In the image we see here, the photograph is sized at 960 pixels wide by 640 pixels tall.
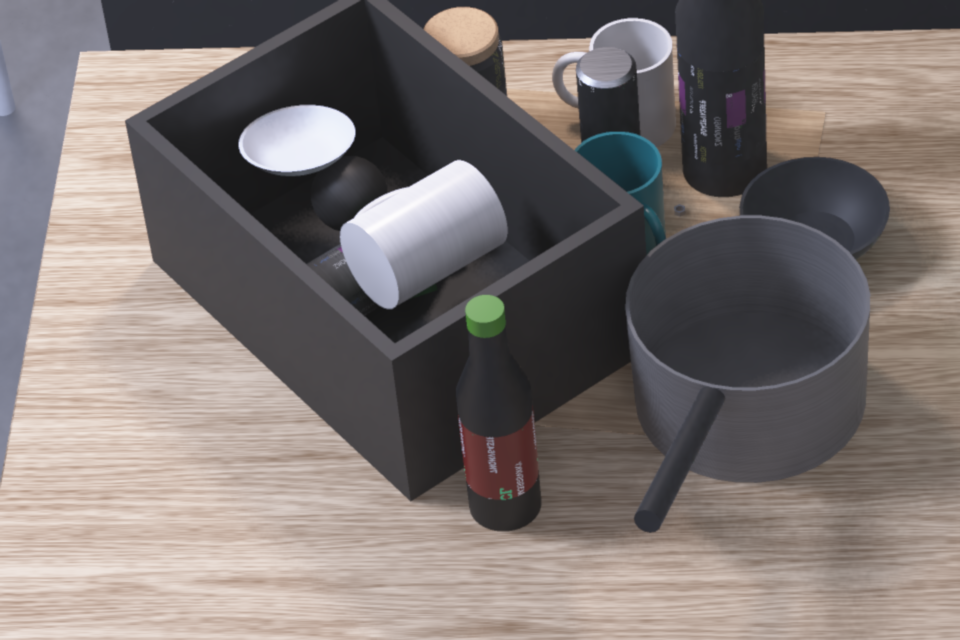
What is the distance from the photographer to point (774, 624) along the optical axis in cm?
278.8

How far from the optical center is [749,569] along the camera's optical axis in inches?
111.40

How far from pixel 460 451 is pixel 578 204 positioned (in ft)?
0.760

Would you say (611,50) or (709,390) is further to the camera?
(611,50)

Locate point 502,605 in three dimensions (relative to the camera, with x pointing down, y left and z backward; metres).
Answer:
(0.229, -0.018, -2.823)

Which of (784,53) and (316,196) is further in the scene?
(784,53)

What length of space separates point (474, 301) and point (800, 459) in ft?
1.079

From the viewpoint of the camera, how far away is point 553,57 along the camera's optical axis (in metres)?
3.276

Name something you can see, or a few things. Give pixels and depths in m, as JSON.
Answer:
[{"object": "bottle", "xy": [497, 425], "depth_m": 2.784}, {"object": "pot", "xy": [746, 335], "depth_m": 3.003}]

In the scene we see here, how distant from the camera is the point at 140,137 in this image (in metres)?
2.994

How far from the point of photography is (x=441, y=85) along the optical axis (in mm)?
3053

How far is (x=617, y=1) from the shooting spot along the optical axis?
346.4cm

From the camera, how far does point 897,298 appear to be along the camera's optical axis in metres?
3.027

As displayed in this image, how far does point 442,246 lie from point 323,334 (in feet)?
0.398

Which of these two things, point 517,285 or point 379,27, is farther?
point 379,27

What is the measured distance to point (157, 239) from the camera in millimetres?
3088

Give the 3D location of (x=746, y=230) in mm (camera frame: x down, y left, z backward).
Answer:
(-75, -224, -2954)

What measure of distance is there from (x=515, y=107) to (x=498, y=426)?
0.328 metres
